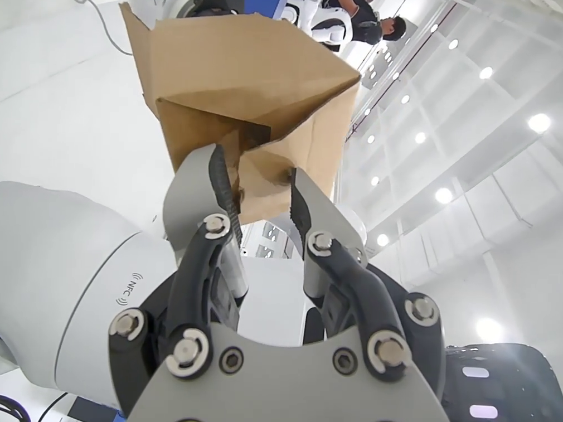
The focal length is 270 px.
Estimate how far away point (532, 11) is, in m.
5.093
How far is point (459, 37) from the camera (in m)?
6.811
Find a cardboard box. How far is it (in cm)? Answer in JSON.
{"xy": [246, 83], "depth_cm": 10.9}
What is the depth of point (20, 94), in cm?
104.1
